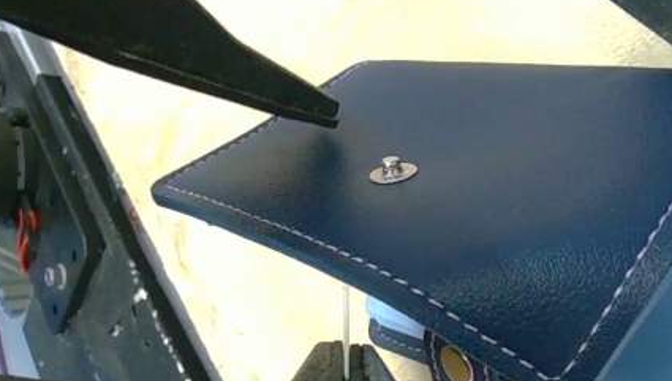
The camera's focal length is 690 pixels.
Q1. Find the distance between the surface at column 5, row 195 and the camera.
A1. 0.380 m

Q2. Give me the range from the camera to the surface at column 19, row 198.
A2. 0.384 m

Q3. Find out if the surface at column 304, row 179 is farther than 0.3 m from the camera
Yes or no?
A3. no

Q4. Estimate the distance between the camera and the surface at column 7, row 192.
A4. 0.379 m

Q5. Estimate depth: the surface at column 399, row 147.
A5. 0.127 m

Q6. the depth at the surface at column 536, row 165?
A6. 0.112 m

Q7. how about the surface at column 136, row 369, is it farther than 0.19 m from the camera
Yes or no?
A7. yes

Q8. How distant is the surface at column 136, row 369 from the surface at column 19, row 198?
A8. 0.135 m

